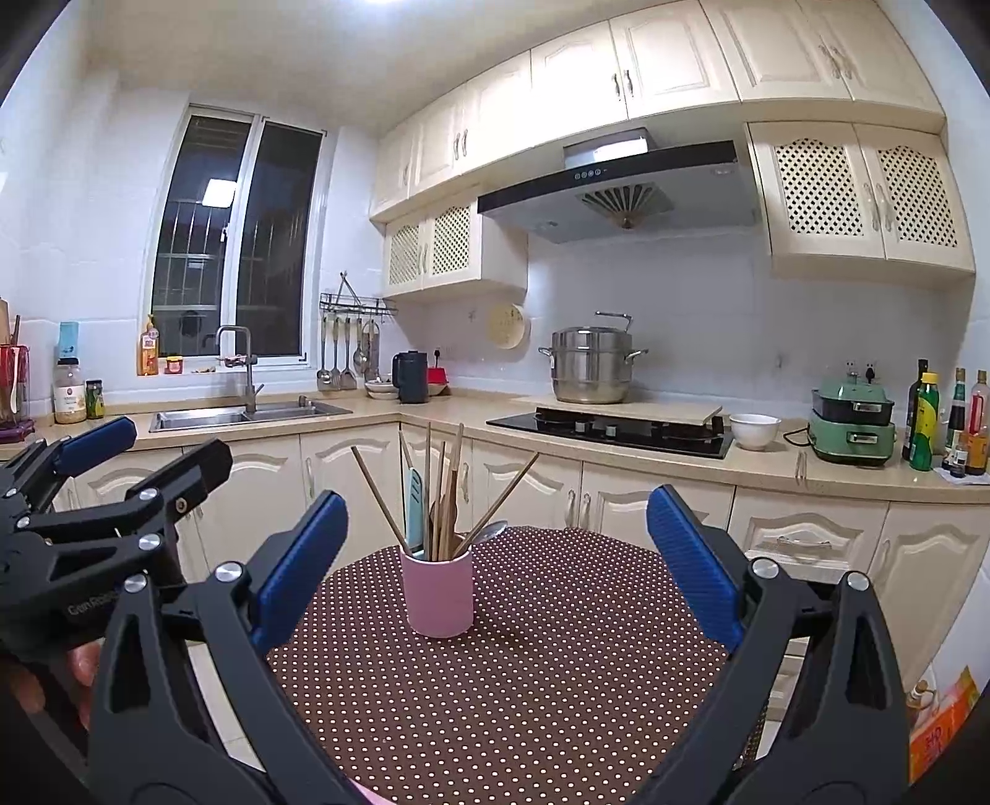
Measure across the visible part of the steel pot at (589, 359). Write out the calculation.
True span ≈ 28.6 cm
Edges: (552, 383), (632, 346)
Span in pixels = √((632 − 552)² + (383 − 346)²) = 88 px
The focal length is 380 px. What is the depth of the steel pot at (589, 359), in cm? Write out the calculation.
Depth = focal length × true span ÷ span in pixels = 380 × 28.6 ÷ 88 = 123.5 cm
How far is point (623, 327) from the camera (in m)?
1.283
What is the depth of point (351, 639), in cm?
33.7
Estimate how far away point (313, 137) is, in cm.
160.7
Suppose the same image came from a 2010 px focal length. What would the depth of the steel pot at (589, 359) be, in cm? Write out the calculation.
Depth = focal length × true span ÷ span in pixels = 2010 × 28.6 ÷ 88 = 653.2 cm
